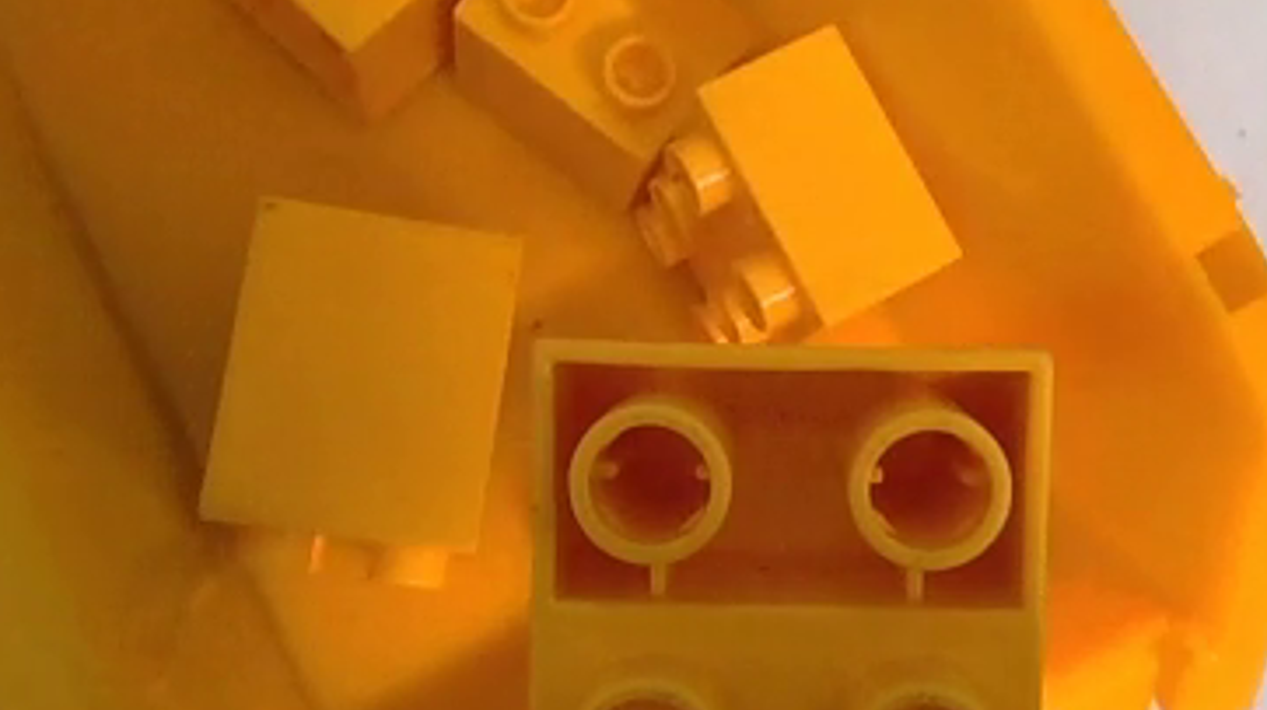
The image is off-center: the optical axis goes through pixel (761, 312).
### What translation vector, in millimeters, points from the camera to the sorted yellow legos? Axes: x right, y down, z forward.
(-46, 7, 162)

